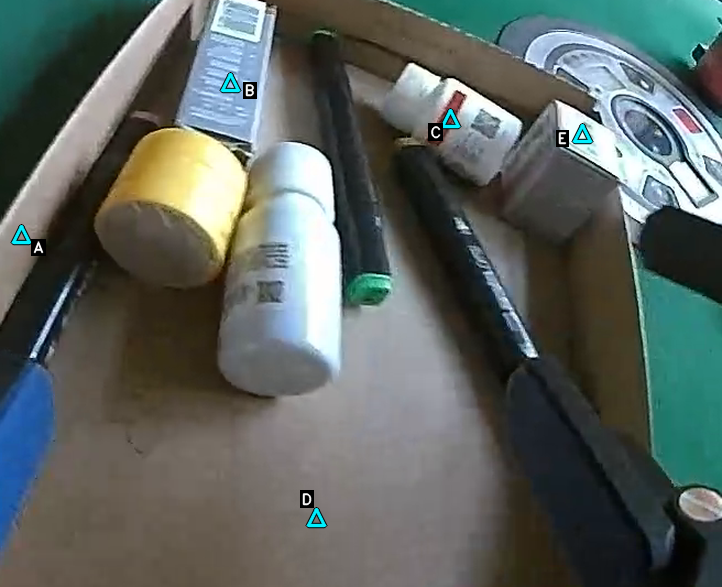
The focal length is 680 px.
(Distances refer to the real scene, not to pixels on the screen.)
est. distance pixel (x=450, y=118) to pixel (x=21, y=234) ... 17.4 cm.
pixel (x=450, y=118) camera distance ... 27.0 cm.
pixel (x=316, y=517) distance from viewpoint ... 19.0 cm.
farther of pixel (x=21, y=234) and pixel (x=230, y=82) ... Pixel (x=230, y=82).
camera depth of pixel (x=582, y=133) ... 27.0 cm.
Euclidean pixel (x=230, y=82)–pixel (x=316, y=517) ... 15.1 cm.
